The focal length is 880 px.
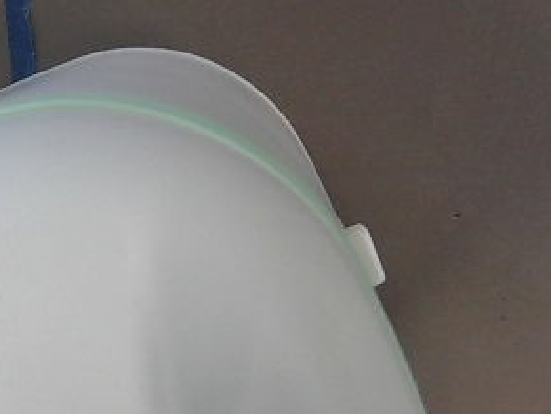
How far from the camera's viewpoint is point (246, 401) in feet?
0.467

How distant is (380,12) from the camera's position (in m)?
0.303

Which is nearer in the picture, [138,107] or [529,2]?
[138,107]

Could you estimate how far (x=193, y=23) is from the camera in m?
0.303

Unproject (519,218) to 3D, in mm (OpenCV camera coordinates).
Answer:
(85, 4, 325)

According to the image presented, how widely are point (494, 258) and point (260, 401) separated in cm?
20.3

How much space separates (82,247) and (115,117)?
0.025 metres

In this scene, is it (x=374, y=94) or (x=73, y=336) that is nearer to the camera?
(x=73, y=336)

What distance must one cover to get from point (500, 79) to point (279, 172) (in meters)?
0.170

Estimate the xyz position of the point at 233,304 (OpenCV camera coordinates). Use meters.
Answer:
(-0.007, 0.016, 0.141)

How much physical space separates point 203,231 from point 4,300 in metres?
0.033

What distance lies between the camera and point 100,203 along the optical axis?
0.138m

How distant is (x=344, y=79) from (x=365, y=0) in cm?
2.6

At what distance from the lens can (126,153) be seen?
143mm

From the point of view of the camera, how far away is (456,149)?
31.7 centimetres

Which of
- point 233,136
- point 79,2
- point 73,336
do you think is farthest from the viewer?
point 79,2

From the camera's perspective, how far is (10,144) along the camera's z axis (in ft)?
0.466

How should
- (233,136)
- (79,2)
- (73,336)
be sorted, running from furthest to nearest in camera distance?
1. (79,2)
2. (233,136)
3. (73,336)

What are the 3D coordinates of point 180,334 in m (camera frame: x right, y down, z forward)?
(-0.015, 0.020, 0.139)

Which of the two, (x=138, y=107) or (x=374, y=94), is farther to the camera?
(x=374, y=94)

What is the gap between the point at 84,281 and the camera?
0.136 meters

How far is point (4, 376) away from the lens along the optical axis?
0.136 meters

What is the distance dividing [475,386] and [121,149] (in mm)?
237
